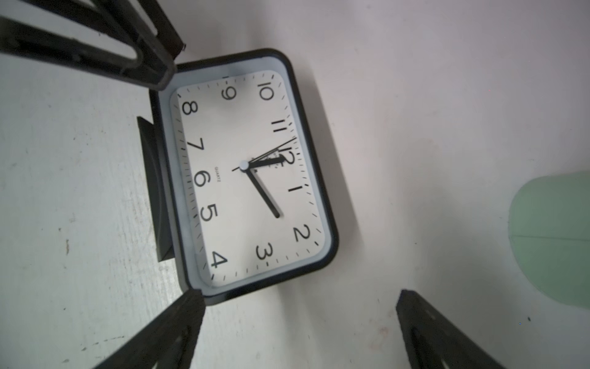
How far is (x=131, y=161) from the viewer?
0.542 feet

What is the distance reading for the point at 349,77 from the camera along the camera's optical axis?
0.645 ft

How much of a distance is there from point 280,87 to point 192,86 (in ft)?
0.210

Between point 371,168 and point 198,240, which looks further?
point 371,168

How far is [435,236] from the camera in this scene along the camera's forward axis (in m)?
0.178

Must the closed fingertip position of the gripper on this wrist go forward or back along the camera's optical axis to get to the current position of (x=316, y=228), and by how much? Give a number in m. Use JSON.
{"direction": "forward", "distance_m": 0.045}

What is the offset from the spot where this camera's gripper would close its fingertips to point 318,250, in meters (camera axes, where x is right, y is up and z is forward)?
(0.014, 0.009, 0.043)

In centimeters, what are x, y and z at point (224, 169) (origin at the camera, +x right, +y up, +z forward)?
(-5.0, 0.9, 14.3)

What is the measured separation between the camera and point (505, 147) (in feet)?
0.656

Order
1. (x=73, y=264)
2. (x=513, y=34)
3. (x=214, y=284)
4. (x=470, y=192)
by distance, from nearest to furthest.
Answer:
(x=214, y=284) → (x=73, y=264) → (x=470, y=192) → (x=513, y=34)

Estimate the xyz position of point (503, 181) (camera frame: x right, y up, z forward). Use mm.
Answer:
(193, 1, 193)

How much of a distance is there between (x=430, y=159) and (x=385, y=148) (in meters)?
0.043

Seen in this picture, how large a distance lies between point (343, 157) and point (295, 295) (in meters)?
0.112

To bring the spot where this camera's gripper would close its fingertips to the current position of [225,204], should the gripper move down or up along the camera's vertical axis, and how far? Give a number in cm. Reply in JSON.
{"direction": "up", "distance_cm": 3.7}

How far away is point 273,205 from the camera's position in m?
0.140

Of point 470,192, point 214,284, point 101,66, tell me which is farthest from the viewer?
point 470,192

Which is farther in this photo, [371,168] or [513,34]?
[513,34]

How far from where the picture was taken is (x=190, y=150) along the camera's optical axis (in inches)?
5.62

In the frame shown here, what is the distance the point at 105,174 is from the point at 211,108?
100mm

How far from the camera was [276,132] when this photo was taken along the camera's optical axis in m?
0.150

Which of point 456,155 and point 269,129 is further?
point 456,155

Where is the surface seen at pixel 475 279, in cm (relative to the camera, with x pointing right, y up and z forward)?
(15.1, -7.6, 17.5)

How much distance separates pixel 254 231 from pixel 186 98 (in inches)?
3.96

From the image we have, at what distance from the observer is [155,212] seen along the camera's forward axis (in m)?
0.136

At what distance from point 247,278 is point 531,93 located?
1.055ft

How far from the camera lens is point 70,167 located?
0.527 feet

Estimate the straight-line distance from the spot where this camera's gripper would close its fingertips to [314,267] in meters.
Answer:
0.038
